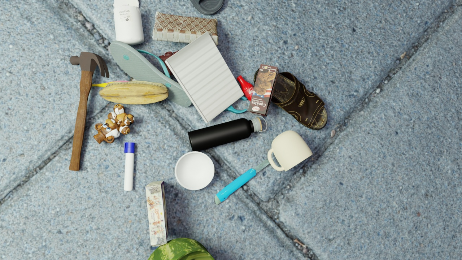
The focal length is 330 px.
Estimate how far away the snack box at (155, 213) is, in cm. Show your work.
Opposite edges: (154, 182), (160, 245)
True span across the view ≈ 16.8 cm
Apparent span = sqrt((160 - 154)^2 + (245 - 182)^2) = 63 px
Depth = focal length * true span / apparent span = 330 * 16.8 / 63 = 88.0 cm
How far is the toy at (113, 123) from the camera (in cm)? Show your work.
Opposite edges: (99, 143), (129, 113)
True span across the view ≈ 11.7 cm
Apparent span = sqrt((129 - 99)^2 + (143 - 113)^2) = 42 px
Depth = focal length * true span / apparent span = 330 * 11.7 / 42 = 91.9 cm
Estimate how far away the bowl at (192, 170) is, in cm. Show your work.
Opposite edges: (174, 170), (214, 170)
True span across the view ≈ 11.5 cm
Apparent span = 214 - 174 = 40 px
Depth = focal length * true span / apparent span = 330 * 11.5 / 40 = 94.9 cm
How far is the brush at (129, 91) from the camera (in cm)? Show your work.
Opposite edges: (98, 92), (168, 92)
True span across the view ≈ 19.3 cm
Apparent span = 168 - 98 = 70 px
Depth = focal length * true span / apparent span = 330 * 19.3 / 70 = 91.0 cm
